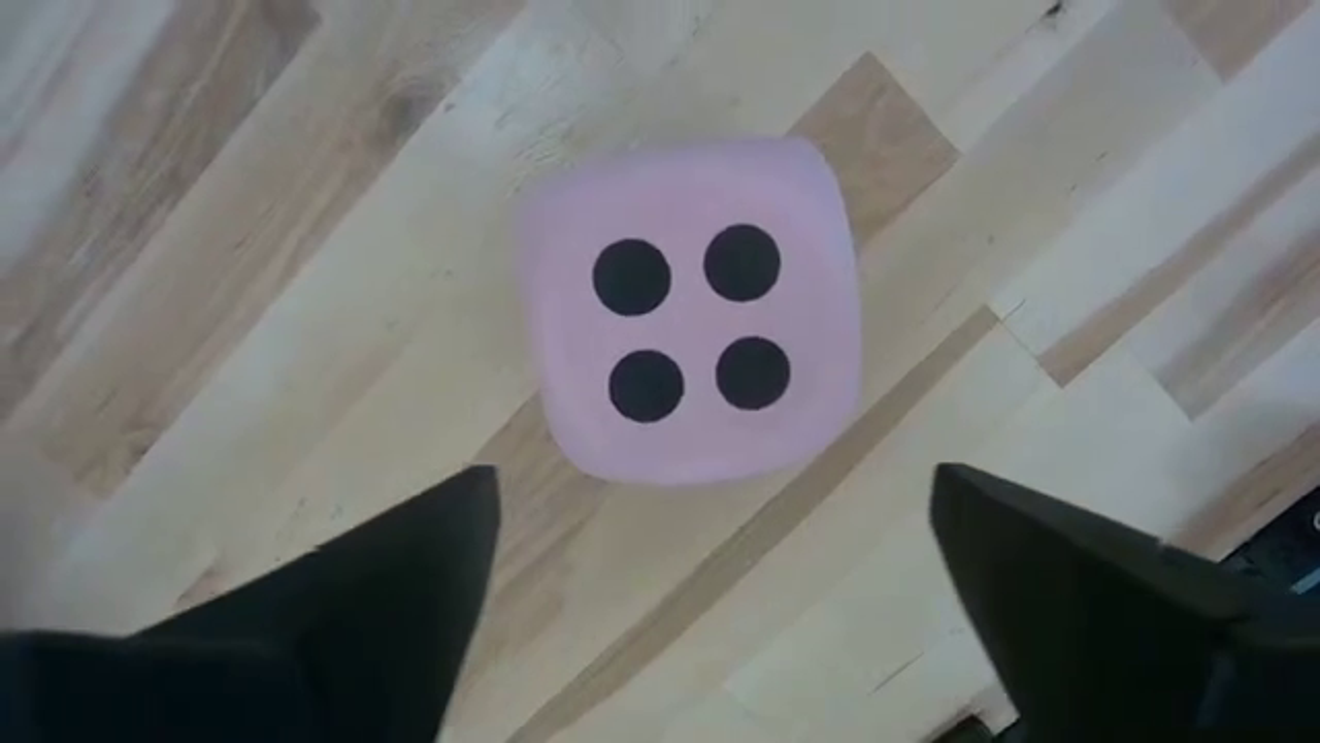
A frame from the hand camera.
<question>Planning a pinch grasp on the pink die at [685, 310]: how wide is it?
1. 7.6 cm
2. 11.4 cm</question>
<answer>1.</answer>
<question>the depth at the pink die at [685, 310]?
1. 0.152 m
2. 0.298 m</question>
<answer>1.</answer>
